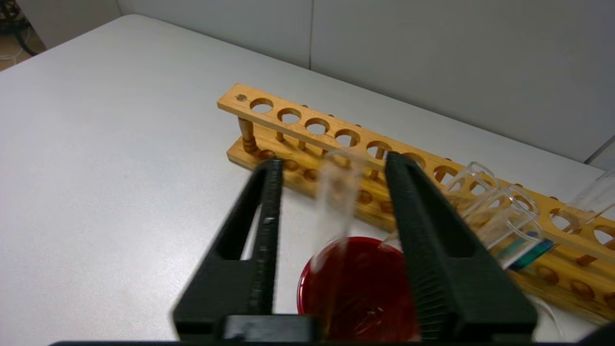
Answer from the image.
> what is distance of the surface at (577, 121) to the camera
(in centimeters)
36.7 cm
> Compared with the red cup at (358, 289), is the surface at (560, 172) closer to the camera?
no
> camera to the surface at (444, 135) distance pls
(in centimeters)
41.2 cm
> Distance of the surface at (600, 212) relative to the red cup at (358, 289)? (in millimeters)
171 mm
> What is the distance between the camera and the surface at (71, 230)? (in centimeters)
29.5 cm
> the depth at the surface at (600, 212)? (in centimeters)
20.8 cm
